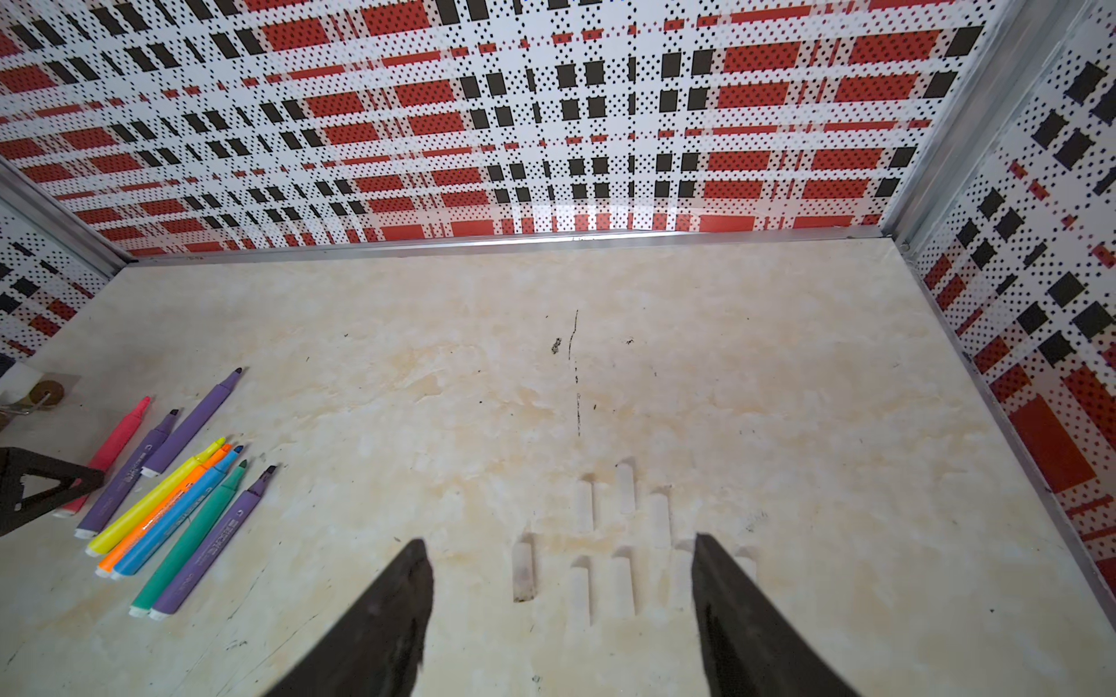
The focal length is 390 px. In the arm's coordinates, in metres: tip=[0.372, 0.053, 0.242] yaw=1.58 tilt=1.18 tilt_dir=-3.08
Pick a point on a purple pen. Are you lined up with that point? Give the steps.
Purple pen: pixel (168, 603)
Where the gripper would land if it went straight down: (603, 656)
Error right in the image ≈ -0.354 m
Error up in the image ≈ 0.030 m
Image right, in the arm's axes = (cos(yaw), sin(yaw)) = (cos(1.58), sin(1.58)) = (-0.009, 1.000)
Image up, in the arm's axes = (-sin(yaw), cos(yaw)) = (-1.000, -0.009)
Move = error right * image right + error up * image up = -0.354 * (-0.009, 1.000) + 0.030 * (-1.000, -0.009) = (-0.027, -0.354) m
New position = tip + move = (0.372, 0.053) + (-0.027, -0.354) = (0.345, -0.301) m
Distance to move = sqrt((-0.027)^2 + (-0.354)^2) = 0.355 m
Lined up (within 0.02 m)? 0.355 >= 0.02, so no
